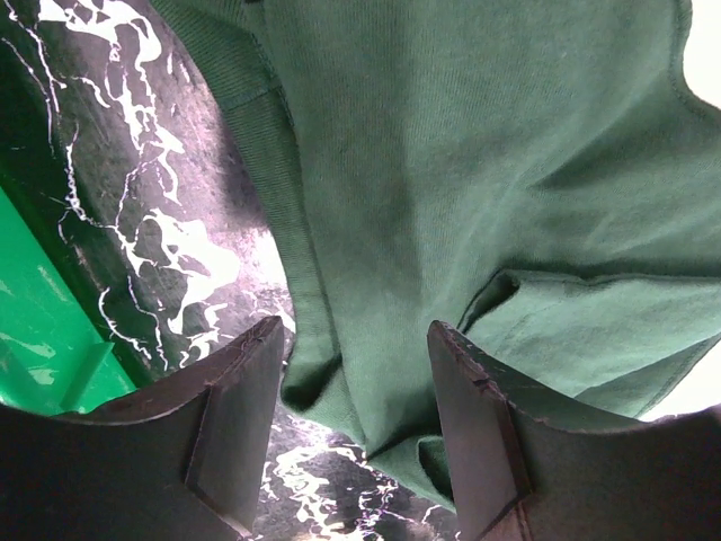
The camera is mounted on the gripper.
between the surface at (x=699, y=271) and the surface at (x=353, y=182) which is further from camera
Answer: The surface at (x=699, y=271).
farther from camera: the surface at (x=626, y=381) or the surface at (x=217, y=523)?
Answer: The surface at (x=626, y=381).
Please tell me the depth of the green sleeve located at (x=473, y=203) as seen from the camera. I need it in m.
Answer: 0.136 m.
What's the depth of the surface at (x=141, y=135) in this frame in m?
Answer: 0.141 m.
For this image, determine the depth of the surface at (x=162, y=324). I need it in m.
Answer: 0.186 m.
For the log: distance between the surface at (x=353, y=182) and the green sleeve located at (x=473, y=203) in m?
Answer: 0.038 m.
